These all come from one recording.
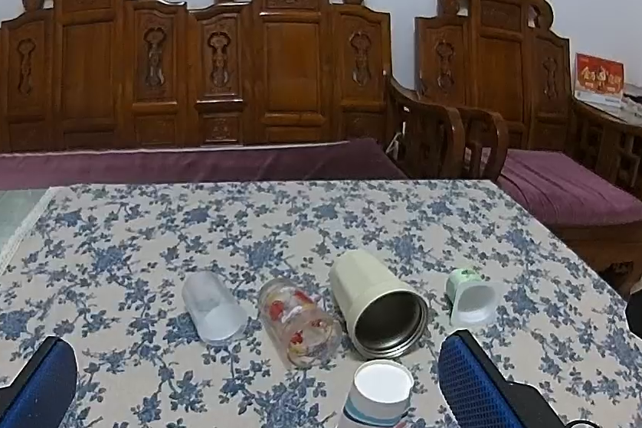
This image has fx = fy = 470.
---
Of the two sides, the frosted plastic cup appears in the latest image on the left.
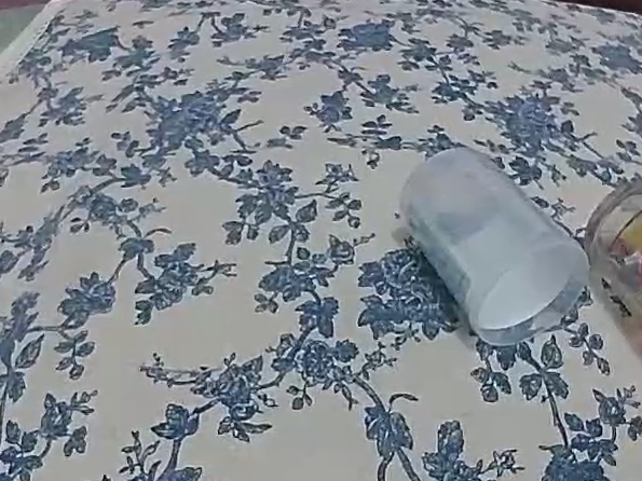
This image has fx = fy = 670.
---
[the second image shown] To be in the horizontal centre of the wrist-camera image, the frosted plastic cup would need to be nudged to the left.
